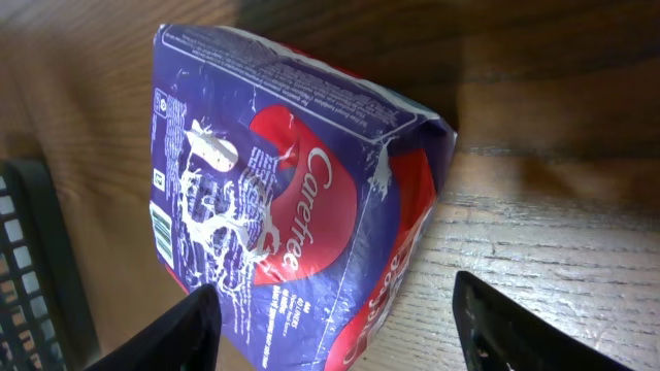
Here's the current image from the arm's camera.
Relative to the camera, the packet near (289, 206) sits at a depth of 9.8 cm.
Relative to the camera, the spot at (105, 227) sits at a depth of 35.9 cm.
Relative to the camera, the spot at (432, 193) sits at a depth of 10.3 cm.
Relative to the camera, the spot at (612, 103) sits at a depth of 9.2 cm.
